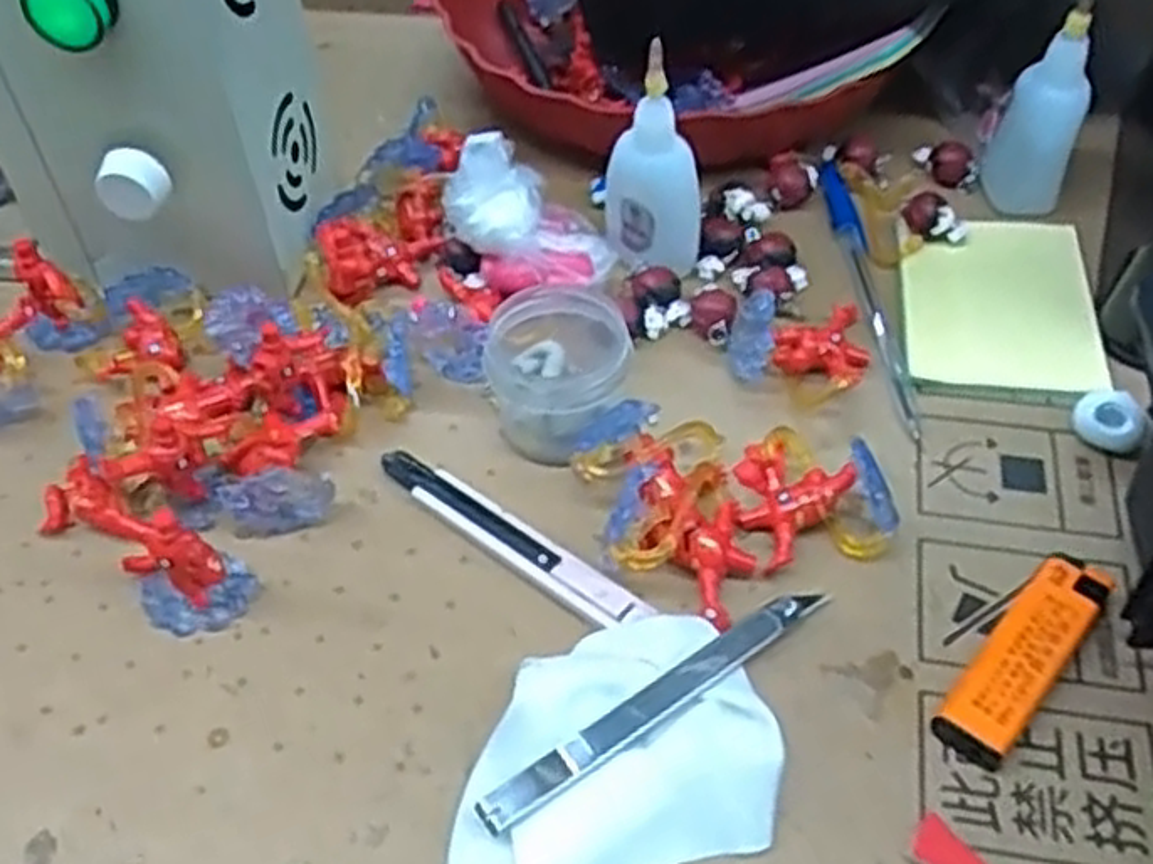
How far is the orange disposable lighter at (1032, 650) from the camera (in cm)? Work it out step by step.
Opposite edges: (1083, 562), (957, 752)
Real span across the view ≈ 7.3 cm
Apparent span = √((1083 - 957)² + (752 - 562)²) = 228 px
Focal length ≈ 1130 px
Depth = focal length × real span / apparent span = 1130 × 7.3 / 228 = 36.2 cm
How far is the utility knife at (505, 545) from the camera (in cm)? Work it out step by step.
Opposite edges: (380, 457), (630, 620)
Real span across the view ≈ 10.4 cm
Apparent span = √((630 - 380)² + (620 - 457)²) = 298 px
Depth = focal length × real span / apparent span = 1130 × 10.4 / 298 = 39.4 cm
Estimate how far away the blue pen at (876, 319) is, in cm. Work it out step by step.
Opposite edges: (825, 160), (919, 441)
Real span across the view ≈ 12.5 cm
Apparent span = √((919 - 825)² + (441 - 160)²) = 296 px
Depth = focal length × real span / apparent span = 1130 × 12.5 / 296 = 47.7 cm
